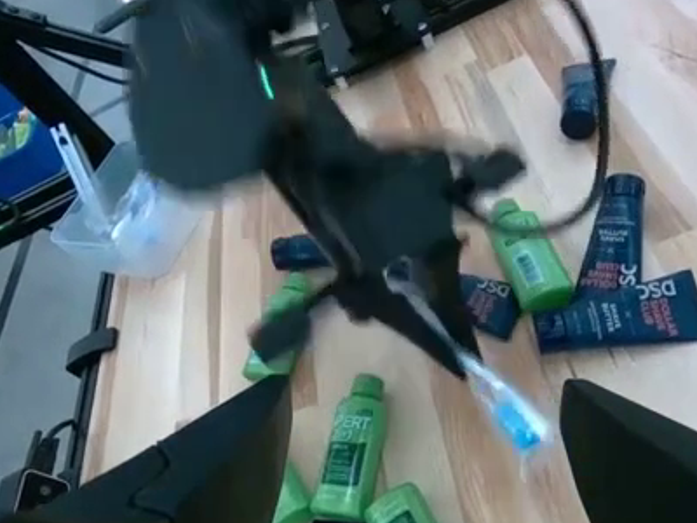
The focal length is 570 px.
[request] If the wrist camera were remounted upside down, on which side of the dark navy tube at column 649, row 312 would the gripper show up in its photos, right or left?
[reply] Right
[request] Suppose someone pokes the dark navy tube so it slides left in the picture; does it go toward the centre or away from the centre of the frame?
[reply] Toward the centre
